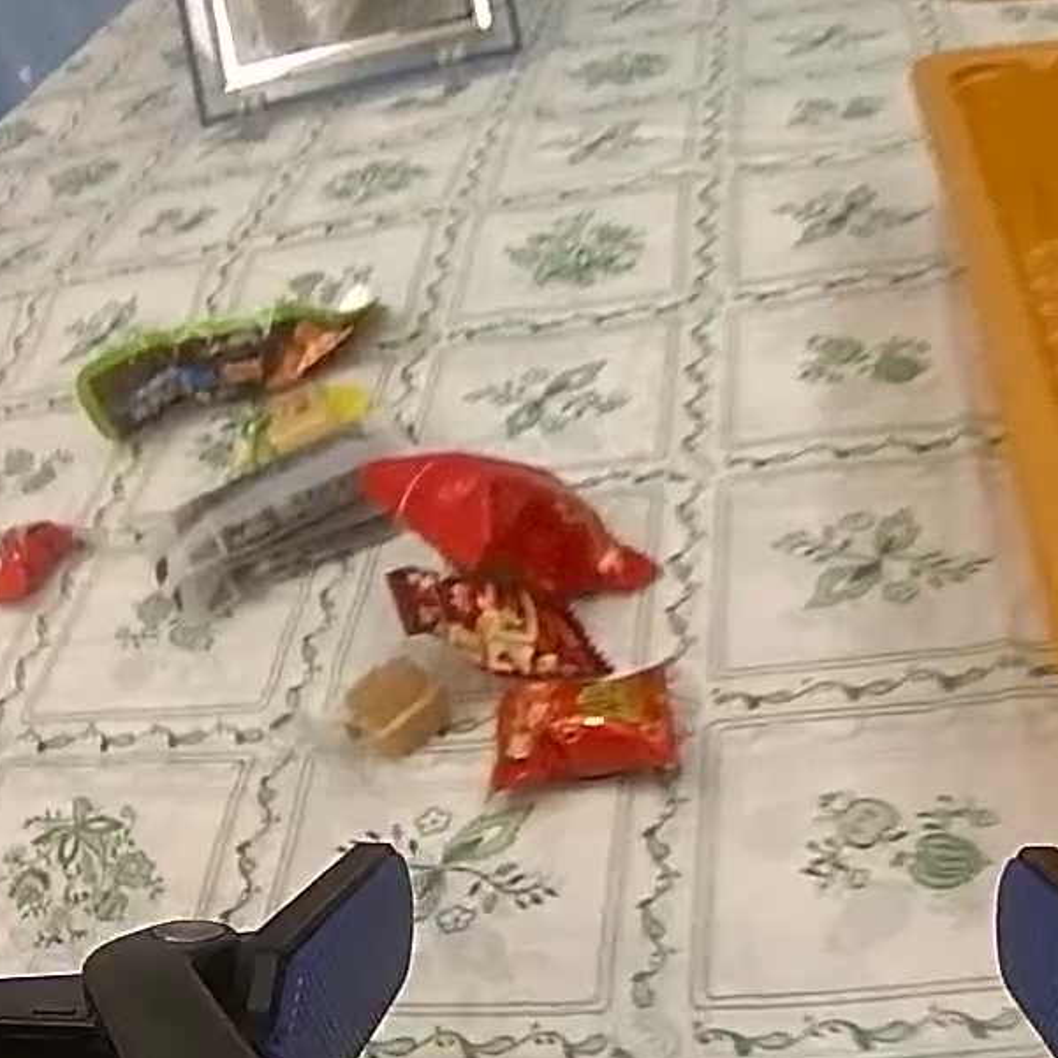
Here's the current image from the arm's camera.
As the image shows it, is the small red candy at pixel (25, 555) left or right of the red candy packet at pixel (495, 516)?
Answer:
left
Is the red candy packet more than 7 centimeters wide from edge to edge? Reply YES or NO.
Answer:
NO
